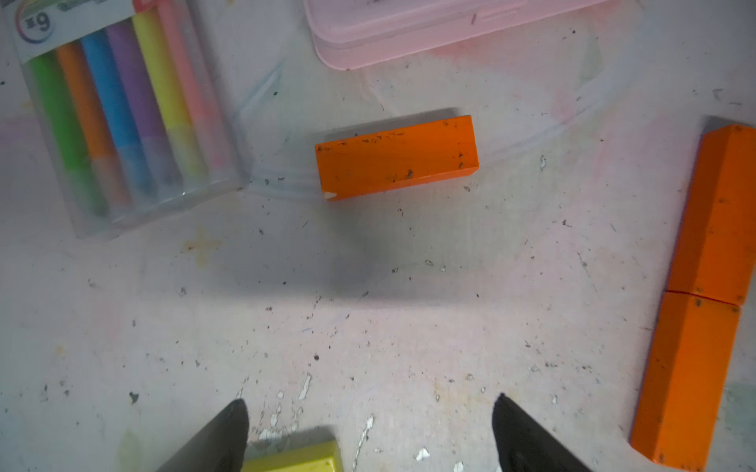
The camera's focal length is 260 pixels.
I need the length of the loose orange block. Roughly is fine. Spell it out.
Answer: four inches
How far away does the loose orange block sit from the point where this was shot? Roughly is fine. Spell it out.
Answer: six inches
